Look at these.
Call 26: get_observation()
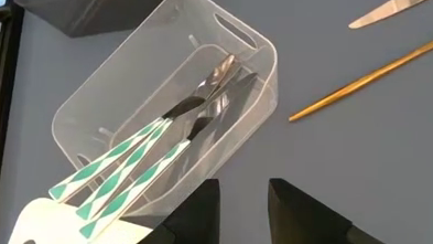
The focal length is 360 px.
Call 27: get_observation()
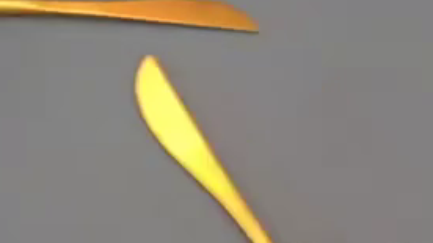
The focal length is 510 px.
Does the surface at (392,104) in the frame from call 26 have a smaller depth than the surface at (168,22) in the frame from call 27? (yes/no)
No

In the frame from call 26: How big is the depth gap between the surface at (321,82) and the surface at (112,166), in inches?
1.9

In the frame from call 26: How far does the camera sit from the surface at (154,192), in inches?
11.8

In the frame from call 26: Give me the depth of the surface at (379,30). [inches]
14.1

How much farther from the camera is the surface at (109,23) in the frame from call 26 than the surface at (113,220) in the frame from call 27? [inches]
10.6

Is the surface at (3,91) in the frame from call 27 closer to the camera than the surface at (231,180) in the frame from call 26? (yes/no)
Yes

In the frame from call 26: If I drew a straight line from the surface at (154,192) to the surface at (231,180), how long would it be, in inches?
3.3

